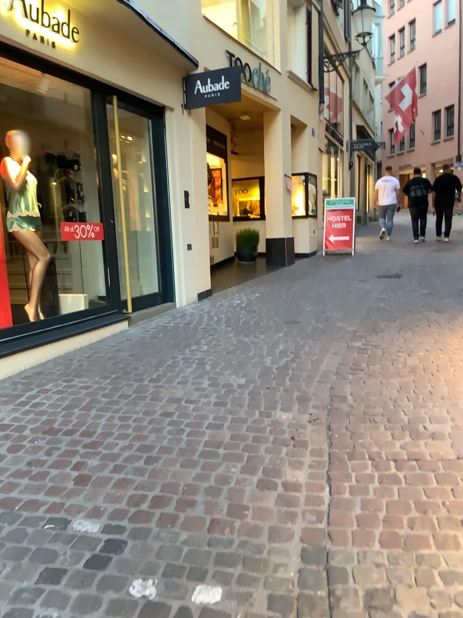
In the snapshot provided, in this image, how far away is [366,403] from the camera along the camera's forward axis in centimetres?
310

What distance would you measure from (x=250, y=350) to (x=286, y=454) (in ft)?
5.69

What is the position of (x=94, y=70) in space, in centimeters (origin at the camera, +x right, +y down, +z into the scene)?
(-123, -210, 465)

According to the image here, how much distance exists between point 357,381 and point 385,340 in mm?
981

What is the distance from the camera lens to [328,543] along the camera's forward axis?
1901 millimetres

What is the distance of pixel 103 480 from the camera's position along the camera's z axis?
7.68ft

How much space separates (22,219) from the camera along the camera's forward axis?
466cm

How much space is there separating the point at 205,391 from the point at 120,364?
2.92 ft

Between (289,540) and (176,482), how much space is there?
61 centimetres

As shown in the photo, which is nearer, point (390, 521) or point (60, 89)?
point (390, 521)

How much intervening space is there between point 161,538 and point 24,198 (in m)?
3.69

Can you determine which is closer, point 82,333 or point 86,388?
point 86,388

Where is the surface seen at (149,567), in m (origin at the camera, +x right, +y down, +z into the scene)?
(-0.28, 0.92, 1.79)

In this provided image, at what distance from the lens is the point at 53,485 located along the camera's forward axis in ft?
7.59

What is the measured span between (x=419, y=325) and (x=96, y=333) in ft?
9.65

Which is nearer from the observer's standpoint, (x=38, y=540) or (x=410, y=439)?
(x=38, y=540)

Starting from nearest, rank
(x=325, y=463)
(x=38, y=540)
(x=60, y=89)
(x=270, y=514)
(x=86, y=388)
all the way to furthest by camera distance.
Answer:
(x=38, y=540), (x=270, y=514), (x=325, y=463), (x=86, y=388), (x=60, y=89)

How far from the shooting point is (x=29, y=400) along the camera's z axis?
3.28 meters

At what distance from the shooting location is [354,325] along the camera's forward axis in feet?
15.9

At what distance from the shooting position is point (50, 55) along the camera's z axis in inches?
162

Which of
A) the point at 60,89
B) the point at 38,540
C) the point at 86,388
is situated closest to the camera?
the point at 38,540

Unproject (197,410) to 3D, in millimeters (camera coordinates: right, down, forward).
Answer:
(-197, 650, 3092)

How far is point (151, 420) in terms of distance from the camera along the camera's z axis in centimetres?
296
